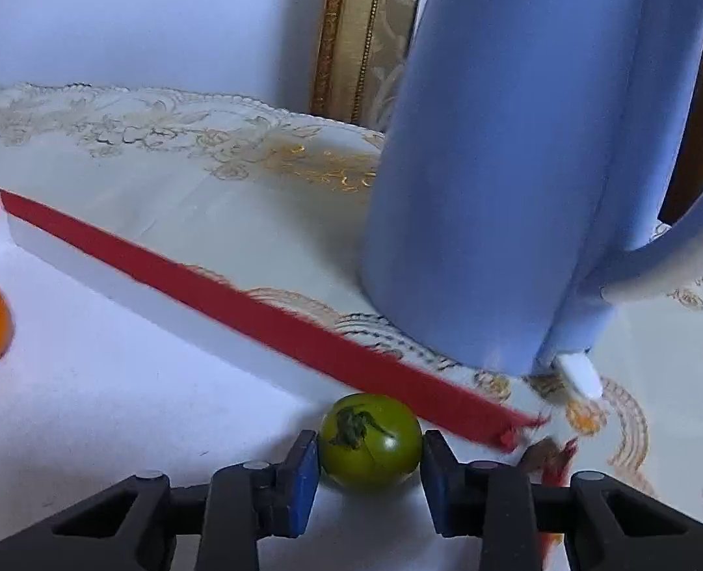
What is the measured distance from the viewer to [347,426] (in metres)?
0.13

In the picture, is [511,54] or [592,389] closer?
[511,54]

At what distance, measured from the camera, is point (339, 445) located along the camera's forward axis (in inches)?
5.03

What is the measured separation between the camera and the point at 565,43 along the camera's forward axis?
0.15 metres

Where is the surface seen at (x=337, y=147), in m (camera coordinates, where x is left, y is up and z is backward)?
(0.013, 0.123, -0.420)

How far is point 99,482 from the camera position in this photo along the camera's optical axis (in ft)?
0.48

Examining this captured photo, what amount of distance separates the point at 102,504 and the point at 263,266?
19.8 cm

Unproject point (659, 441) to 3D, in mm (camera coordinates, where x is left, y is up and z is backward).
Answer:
(-151, -74, -194)

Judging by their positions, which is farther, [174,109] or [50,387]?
[174,109]

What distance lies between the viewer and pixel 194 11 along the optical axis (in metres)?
0.72

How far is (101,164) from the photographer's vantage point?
1.138 feet

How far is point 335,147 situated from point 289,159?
0.175 feet

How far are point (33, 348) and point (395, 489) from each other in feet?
0.56

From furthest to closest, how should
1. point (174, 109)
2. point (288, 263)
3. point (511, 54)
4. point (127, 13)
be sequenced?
1. point (127, 13)
2. point (174, 109)
3. point (288, 263)
4. point (511, 54)

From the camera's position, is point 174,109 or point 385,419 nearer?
point 385,419

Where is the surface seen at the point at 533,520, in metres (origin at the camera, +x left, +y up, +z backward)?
(-0.030, -0.038, -0.069)

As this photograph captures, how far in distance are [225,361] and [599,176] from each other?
0.548 ft

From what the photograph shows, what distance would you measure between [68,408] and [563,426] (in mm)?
212

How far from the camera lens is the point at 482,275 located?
0.652 ft

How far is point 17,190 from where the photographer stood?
1.005 feet

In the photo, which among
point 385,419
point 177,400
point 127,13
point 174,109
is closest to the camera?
point 385,419

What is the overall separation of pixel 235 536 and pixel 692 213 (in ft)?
0.52

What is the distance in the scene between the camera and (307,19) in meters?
0.73
